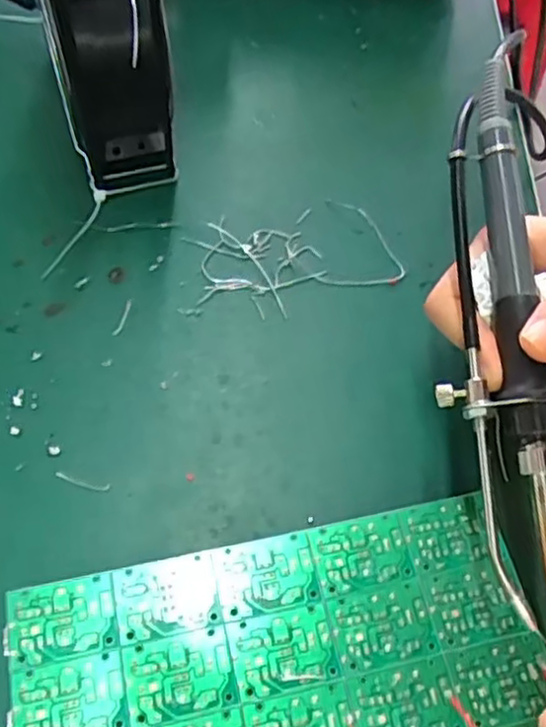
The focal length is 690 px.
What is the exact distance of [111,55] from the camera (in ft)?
0.998

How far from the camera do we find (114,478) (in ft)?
0.877

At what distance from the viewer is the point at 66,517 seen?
0.853 ft

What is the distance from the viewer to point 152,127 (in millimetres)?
339

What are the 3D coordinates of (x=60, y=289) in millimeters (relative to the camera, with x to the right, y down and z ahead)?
(-95, -33, 312)

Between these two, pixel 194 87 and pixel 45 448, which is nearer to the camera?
pixel 45 448

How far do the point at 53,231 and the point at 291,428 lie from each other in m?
0.150

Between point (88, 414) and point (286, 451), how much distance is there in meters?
0.082

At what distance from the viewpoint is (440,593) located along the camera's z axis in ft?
0.789

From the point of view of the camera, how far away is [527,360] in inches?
9.20

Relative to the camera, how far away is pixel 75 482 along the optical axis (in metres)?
0.266

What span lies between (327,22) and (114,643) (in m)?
0.363

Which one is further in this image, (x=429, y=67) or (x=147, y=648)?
(x=429, y=67)

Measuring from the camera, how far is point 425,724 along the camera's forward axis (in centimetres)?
21.9

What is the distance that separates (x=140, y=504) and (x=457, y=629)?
0.406 ft

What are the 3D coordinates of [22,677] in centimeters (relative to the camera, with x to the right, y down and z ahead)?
(-8.0, 10.0, 21.8)

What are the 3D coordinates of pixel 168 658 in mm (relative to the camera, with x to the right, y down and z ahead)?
(-34, 97, 224)

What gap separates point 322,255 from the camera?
1.082 feet

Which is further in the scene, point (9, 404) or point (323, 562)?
point (9, 404)

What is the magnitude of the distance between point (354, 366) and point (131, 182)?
0.470ft

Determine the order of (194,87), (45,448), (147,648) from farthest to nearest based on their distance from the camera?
(194,87) → (45,448) → (147,648)

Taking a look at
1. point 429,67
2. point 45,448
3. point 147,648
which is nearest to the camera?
point 147,648

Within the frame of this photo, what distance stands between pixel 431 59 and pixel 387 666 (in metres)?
0.357
